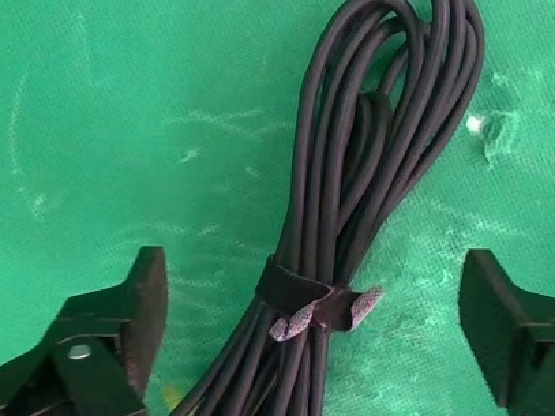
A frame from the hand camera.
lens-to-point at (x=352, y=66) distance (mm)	157
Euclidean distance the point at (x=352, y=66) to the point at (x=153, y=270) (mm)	73
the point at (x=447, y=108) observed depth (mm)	160
